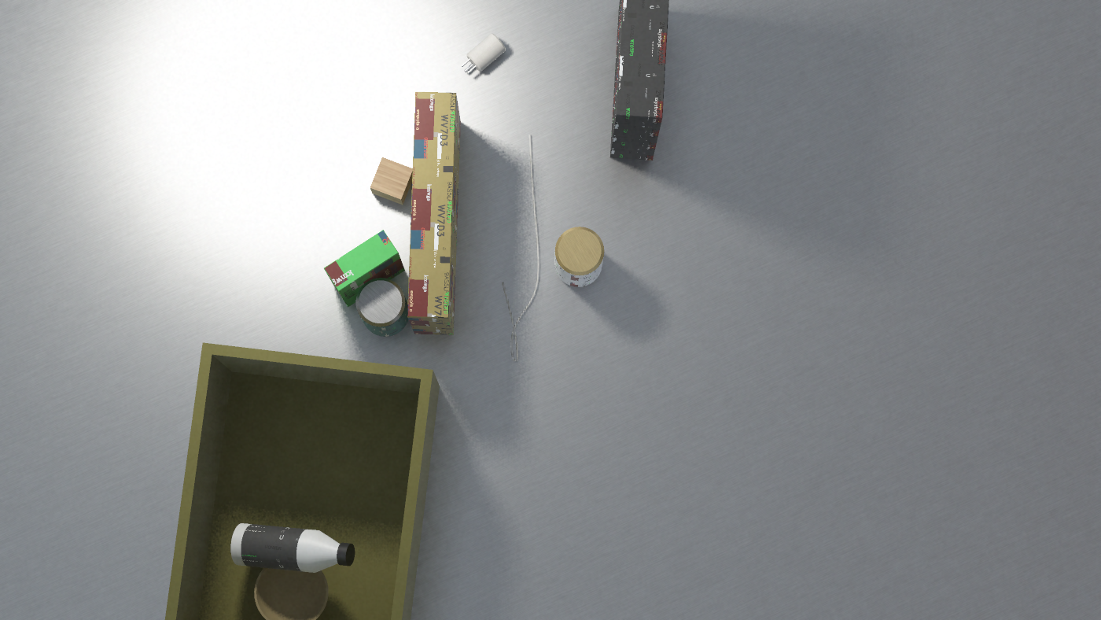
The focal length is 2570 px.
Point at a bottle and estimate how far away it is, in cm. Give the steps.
Location: (288, 548)
Opposite edges: (231, 543), (354, 555)
Apparent size = √((354 - 231)² + (555 - 543)²) = 124 px
True size ≈ 16.9 cm
Depth = focal length · true size / apparent size = 2570 · 16.9 / 124 = 350.3 cm
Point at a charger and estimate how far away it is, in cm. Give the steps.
Location: (484, 53)
Opposite edges: (464, 70), (499, 40)
Apparent size = √((499 - 464)² + (70 - 40)²) = 46 px
True size ≈ 6.5 cm
Depth = focal length · true size / apparent size = 2570 · 6.5 / 46 = 363.2 cm
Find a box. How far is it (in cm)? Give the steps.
Location: (364, 266)
Opposite edges: (335, 287), (396, 248)
Apparent size = √((396 - 335)² + (287 - 248)²) = 72 px
True size ≈ 9.5 cm
Depth = focal length · true size / apparent size = 2570 · 9.5 / 72 = 339.1 cm
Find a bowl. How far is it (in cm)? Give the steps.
Location: (290, 594)
Opposite edges: (254, 594), (328, 594)
Apparent size = 328 - 254 = 74 px
True size ≈ 9.9 cm
Depth = focal length · true size / apparent size = 2570 · 9.9 / 74 = 343.8 cm
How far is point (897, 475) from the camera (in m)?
3.52
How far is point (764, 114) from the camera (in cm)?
358.8
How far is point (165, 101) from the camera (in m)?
3.59
